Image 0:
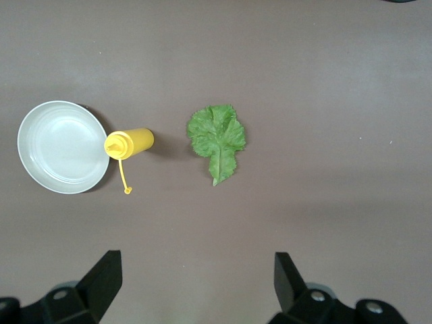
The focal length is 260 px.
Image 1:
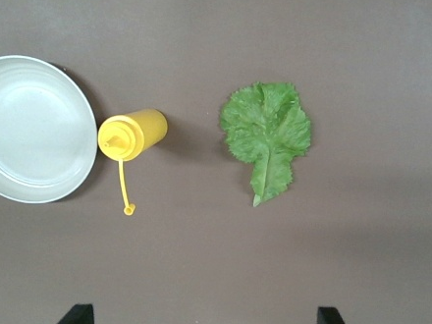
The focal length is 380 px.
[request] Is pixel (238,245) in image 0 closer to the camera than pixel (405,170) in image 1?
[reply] no
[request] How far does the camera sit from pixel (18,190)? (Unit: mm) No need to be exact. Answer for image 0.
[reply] 598 mm
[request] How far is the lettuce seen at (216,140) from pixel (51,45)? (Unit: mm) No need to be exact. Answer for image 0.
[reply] 394 mm
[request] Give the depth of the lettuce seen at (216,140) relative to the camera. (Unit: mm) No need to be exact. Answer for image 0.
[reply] 542 mm
